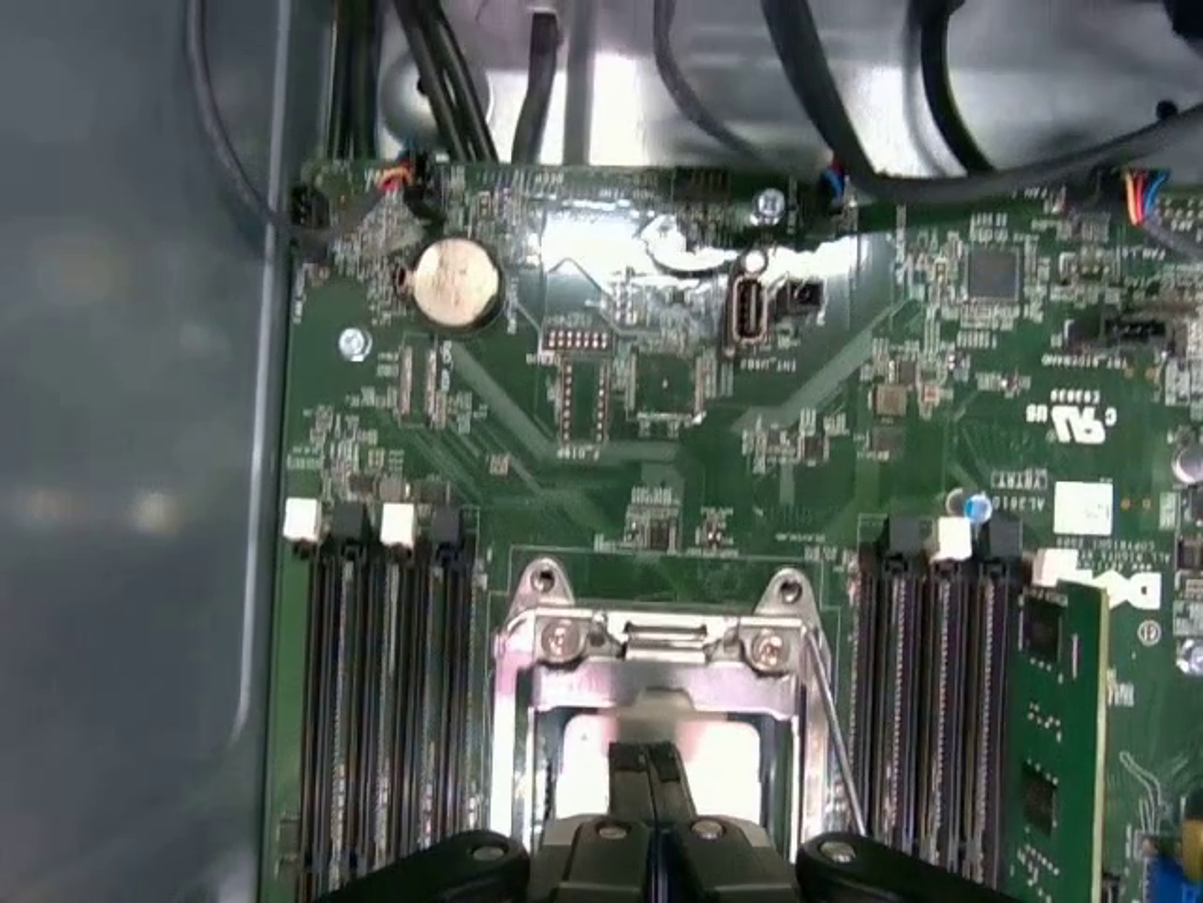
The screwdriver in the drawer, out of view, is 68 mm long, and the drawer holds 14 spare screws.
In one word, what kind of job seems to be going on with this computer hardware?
Assembly

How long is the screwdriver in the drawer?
68 mm

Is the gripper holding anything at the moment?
It doesn't appear to be holding anything.

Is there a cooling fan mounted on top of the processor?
No, there is no fan on top of the processor.

What's the z-distance of the coin battery at (455, 285) from the camera? Measure in m. Number only.
0.166

The coin battery at (455, 285) width? Measure in m. Number only.
0.020

